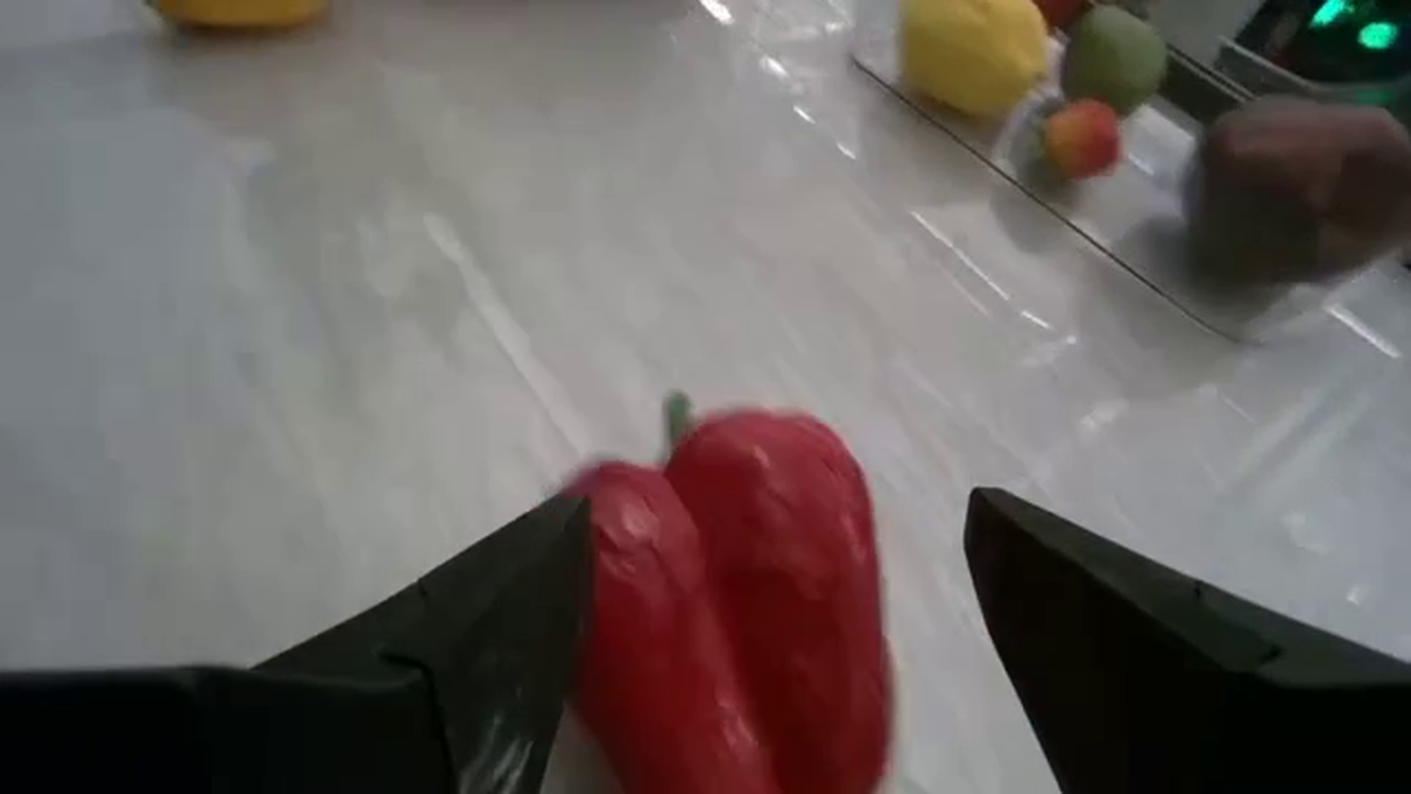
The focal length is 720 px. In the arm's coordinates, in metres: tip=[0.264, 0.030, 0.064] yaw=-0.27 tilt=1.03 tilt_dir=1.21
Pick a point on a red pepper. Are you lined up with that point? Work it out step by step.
Red pepper: pixel (805, 565)
Going straight down, the gripper lands at: (744, 593)
Error right in the picture ≈ 0.010 m
Error up in the picture ≈ 0.004 m
Picture right, in the arm's axes = (cos(yaw), sin(yaw)) = (cos(-0.27), sin(-0.27)) = (0.964, -0.267)
Picture up, in the arm's axes = (-sin(yaw), cos(yaw)) = (0.267, 0.964)
Move = error right × picture right + error up × picture up = 0.010 × (0.964, -0.267) + 0.004 × (0.267, 0.964) = (0.011, 0.001) m
New position = tip + move = (0.264, 0.030) + (0.011, 0.001) = (0.275, 0.031) m
Distance to move = √(0.011² + 0.001²) = 0.011 m
Lined up (within 0.02 m)? 0.011 < 0.02, so yes
